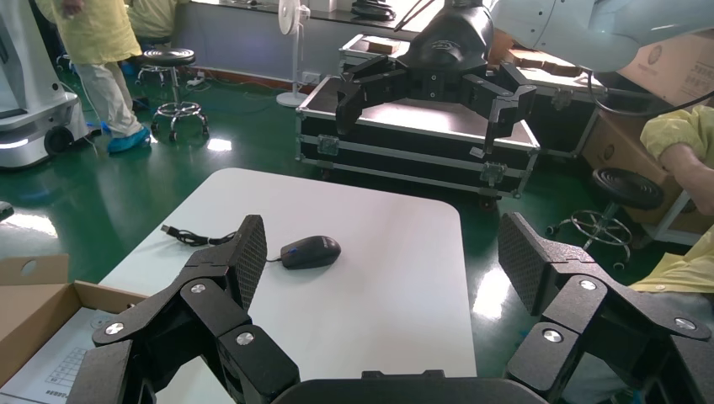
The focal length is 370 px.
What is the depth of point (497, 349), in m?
1.488
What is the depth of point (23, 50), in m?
1.946
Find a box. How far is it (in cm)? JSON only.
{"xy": [40, 300], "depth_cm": 47.9}
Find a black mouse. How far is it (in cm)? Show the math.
Location: (313, 252)
Edge pixels: (280, 257), (340, 247)
Apparent span = √((340 - 280)² + (257 - 247)²) = 61 px
Physical span ≈ 10.9 cm
Depth = focal length · physical span / apparent span = 370 · 10.9 / 61 = 66.1 cm
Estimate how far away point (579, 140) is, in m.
2.864
